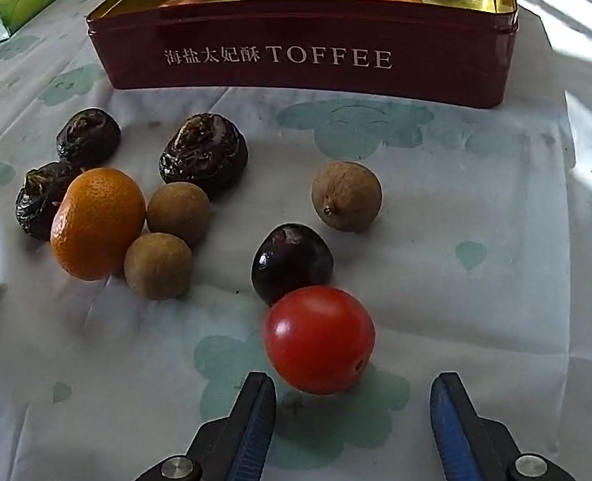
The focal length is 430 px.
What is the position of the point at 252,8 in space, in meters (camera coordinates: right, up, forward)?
(-0.023, 0.107, 0.181)

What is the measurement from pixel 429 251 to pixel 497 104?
9.5 centimetres

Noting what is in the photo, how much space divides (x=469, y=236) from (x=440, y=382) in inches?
2.45

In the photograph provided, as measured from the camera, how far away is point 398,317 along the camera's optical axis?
13.5 centimetres

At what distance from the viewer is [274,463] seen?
4.54 inches

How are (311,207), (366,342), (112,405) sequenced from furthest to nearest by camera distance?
1. (311,207)
2. (112,405)
3. (366,342)

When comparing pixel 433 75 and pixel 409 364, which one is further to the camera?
pixel 433 75

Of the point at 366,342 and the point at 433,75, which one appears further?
the point at 433,75

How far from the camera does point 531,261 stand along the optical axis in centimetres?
13.8

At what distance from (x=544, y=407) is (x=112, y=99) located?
269 millimetres

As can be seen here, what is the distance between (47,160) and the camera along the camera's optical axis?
220 mm

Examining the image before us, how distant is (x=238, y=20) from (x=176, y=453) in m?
0.183

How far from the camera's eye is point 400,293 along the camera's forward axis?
140 mm

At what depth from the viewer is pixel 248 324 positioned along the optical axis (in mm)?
143

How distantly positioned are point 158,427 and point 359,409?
2.57 inches

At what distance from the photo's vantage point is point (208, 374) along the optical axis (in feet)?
0.442

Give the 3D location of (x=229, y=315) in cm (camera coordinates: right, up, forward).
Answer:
(-2.3, -2.5, 14.6)

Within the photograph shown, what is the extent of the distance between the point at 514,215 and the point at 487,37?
7.9 cm

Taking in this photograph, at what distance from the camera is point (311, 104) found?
20.4 centimetres

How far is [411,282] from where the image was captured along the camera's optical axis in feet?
0.464

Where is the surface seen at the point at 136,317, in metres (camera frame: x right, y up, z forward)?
(-0.060, -0.027, 0.151)

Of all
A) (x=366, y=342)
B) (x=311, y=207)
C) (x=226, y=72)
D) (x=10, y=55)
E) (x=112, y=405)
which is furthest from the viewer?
(x=10, y=55)

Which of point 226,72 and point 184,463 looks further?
point 226,72
